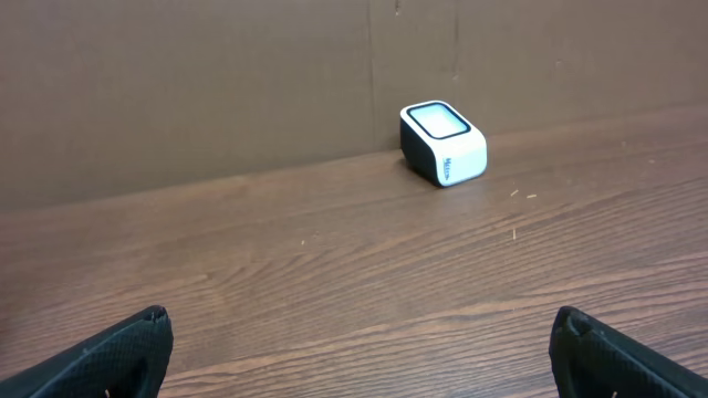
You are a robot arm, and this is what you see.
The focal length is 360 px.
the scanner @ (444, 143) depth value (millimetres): 491
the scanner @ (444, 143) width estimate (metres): 0.115
